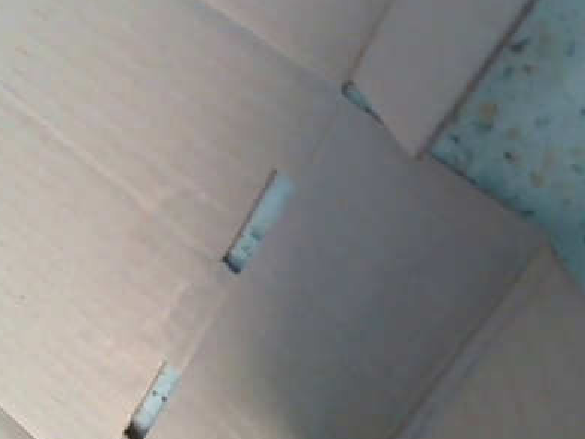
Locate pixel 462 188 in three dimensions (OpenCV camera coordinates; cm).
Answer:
(2.7, -0.5, 9.2)

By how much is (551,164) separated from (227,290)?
62 millimetres

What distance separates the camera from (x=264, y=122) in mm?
106

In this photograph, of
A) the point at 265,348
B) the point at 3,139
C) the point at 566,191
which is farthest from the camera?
the point at 3,139

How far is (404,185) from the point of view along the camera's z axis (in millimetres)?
96

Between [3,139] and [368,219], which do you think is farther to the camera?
[3,139]

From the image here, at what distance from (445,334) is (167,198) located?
0.193 feet

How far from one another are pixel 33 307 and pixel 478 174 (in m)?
0.100

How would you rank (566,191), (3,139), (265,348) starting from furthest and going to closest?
(3,139)
(265,348)
(566,191)

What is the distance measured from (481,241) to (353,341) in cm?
2.8

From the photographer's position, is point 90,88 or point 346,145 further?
point 90,88

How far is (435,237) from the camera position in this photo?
0.311 ft

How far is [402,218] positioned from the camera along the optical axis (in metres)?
0.097

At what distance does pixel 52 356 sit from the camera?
0.132 metres

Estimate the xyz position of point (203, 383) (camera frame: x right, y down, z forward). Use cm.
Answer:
(-1.8, 3.3, 11.6)

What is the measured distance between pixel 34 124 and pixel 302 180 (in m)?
0.063

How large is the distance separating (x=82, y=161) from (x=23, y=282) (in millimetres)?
32

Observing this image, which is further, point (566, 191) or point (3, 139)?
point (3, 139)

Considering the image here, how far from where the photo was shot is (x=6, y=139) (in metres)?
0.132

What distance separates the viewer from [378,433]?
0.101 metres

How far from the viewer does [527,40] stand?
0.087 metres

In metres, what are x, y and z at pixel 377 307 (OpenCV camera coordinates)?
(0.015, 0.015, 0.100)

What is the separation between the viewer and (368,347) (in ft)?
0.330
